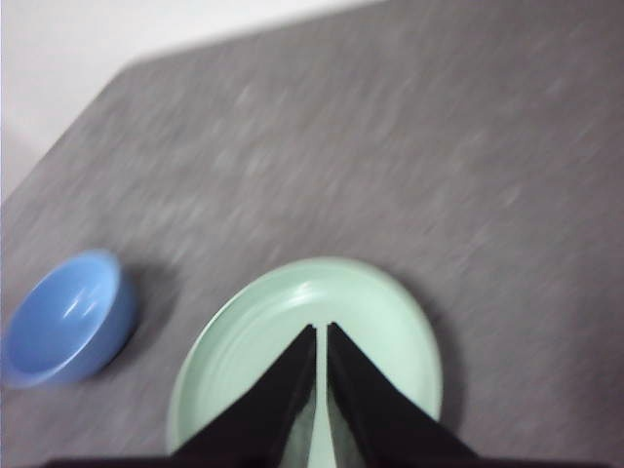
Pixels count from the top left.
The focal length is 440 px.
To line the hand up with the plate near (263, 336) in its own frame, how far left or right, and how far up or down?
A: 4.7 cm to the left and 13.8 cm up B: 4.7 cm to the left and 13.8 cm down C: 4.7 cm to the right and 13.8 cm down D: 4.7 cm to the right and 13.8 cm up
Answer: B: 4.7 cm to the left and 13.8 cm down
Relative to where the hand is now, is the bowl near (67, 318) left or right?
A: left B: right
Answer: A: left
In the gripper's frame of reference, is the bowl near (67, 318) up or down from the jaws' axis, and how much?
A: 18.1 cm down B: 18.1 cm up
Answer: A: 18.1 cm down
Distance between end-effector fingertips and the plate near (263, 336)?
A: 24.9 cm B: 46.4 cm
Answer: A: 24.9 cm
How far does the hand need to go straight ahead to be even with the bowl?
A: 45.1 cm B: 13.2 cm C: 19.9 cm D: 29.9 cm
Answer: D: 29.9 cm
